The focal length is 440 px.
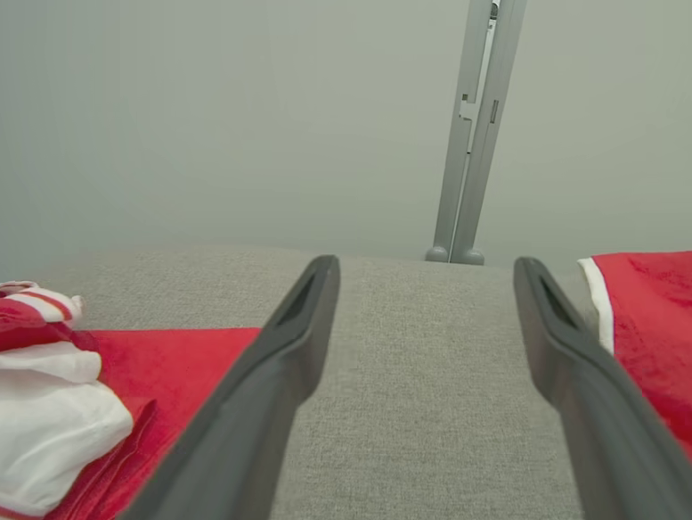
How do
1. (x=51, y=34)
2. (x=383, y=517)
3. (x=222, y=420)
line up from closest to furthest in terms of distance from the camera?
(x=222, y=420) → (x=383, y=517) → (x=51, y=34)

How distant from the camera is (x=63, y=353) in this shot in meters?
0.235

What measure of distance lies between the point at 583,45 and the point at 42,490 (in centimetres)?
74.0

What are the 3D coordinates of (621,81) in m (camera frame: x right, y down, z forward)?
(0.420, -0.275, 0.602)

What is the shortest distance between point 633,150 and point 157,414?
0.741m

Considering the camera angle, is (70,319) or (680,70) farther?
(680,70)

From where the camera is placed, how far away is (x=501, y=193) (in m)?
0.707

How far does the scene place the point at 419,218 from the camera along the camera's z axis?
0.746 metres

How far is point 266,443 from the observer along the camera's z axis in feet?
0.229

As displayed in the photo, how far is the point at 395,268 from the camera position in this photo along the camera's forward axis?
0.447m

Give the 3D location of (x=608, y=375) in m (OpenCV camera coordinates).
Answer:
(0.044, 0.019, 0.067)

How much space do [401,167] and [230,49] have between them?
0.303m

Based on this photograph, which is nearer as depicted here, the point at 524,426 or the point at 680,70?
the point at 524,426

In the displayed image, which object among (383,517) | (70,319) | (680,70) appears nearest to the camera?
(383,517)

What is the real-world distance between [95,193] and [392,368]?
2.206 ft

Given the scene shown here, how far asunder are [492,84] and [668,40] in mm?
270

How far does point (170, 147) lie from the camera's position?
726mm

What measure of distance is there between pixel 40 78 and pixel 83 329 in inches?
21.37

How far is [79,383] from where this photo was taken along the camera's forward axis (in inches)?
9.15

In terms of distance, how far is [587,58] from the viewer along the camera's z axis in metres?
0.594

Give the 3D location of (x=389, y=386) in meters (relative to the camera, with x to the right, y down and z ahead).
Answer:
(0.029, 0.082, 0.286)

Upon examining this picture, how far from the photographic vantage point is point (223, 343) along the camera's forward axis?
0.306m

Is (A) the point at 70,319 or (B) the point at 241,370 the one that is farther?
(A) the point at 70,319
